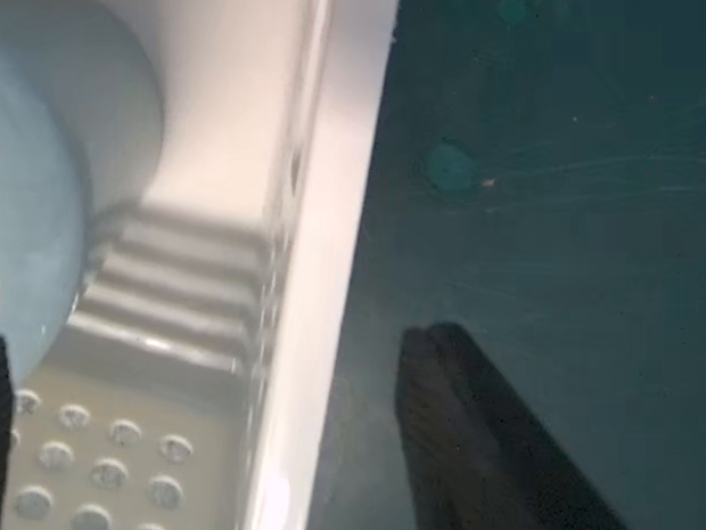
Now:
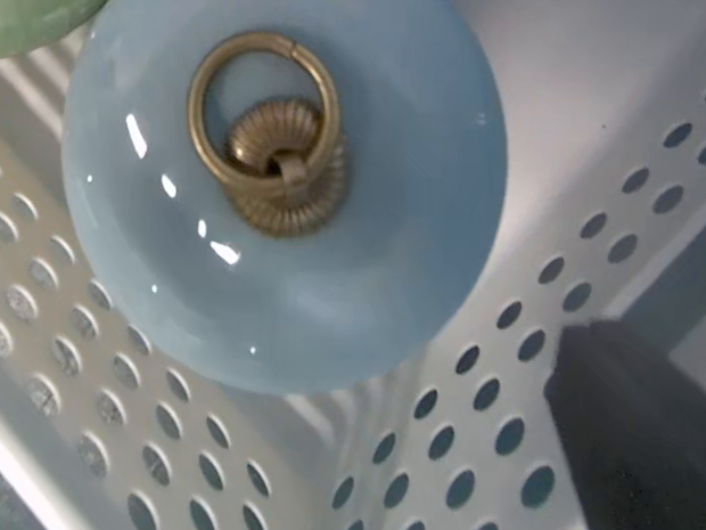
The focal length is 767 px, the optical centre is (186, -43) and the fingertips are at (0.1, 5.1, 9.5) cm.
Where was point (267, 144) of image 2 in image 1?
out of view
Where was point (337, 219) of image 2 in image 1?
out of view
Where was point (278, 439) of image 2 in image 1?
[203, 402]
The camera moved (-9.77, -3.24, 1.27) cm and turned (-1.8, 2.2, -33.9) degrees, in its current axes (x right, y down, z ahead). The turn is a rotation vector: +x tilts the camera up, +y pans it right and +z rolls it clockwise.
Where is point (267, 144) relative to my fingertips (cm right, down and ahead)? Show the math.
Same point in image 1: out of view, so can't triangulate
Estimated depth ≈ 12.8 cm
Right of the camera ≈ 1.3 cm
Down from the camera ≈ 2.9 cm
From the fingertips = (right, down, depth) − fingertips = (1.3, 2.9, 12.8) − (0.1, 5.1, 9.5) = (1.2, -2.2, 3.3) cm
Between the fingers? no
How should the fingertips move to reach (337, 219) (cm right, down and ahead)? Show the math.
Same point in image 1: out of view, so can't triangulate
Estimated depth ≈ 12.9 cm
Right of the camera ≈ 2.5 cm
Down from the camera ≈ 4.1 cm
From the fingertips = (right, down, depth) − fingertips = (2.5, 4.1, 12.9) − (0.1, 5.1, 9.5) = (2.4, -1.0, 3.4) cm
Between the fingers? no
